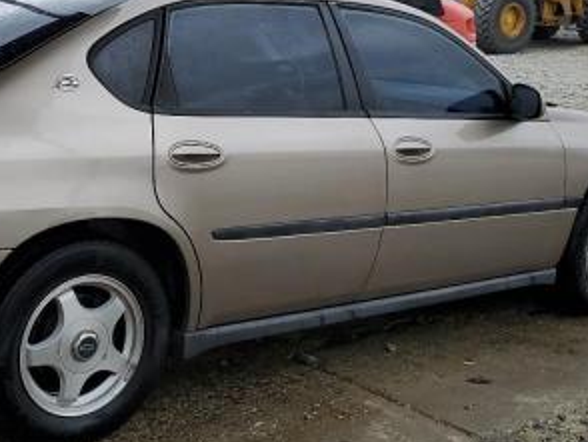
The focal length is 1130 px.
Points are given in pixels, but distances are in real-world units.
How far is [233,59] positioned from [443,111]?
1.06m

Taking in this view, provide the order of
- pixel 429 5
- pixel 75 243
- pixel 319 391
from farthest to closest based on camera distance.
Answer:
1. pixel 429 5
2. pixel 319 391
3. pixel 75 243

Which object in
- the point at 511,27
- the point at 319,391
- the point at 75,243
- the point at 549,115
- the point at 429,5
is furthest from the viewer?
the point at 511,27

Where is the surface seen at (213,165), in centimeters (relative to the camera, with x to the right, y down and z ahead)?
(-27, -19, 381)

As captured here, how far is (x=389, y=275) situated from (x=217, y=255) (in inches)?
35.7

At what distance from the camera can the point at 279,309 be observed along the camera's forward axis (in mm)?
4191

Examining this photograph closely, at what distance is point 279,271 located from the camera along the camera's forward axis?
4.08m

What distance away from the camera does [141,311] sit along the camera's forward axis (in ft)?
12.3

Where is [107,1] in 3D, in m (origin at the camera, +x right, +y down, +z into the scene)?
(-0.64, -0.76, 3.84)

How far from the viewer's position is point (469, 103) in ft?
15.9

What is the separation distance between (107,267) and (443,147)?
1.62 meters

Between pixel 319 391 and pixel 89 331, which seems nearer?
pixel 89 331

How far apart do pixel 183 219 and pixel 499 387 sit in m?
1.60

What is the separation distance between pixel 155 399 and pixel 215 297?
0.57 meters

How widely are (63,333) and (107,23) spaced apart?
41.0 inches

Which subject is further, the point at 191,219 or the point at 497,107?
the point at 497,107

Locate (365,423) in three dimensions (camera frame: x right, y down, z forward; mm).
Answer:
(251, 727, 4142)

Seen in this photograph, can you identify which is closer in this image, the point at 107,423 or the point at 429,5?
the point at 107,423

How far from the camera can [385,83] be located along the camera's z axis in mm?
4520

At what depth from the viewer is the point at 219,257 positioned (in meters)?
3.88

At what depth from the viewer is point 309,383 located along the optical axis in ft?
14.8

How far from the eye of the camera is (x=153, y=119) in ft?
12.2

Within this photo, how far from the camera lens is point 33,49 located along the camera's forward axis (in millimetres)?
3561
